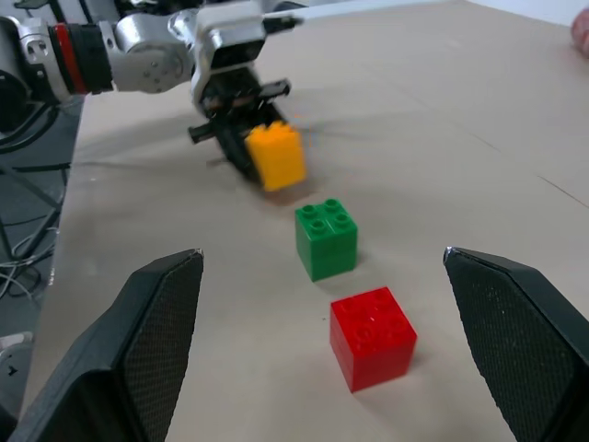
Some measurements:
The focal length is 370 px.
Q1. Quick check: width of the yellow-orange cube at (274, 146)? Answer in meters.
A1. 0.037 m

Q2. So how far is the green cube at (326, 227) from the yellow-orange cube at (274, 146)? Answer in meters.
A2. 0.079 m

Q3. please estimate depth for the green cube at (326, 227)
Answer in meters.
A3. 0.209 m

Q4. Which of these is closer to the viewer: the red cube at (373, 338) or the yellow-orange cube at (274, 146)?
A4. the red cube

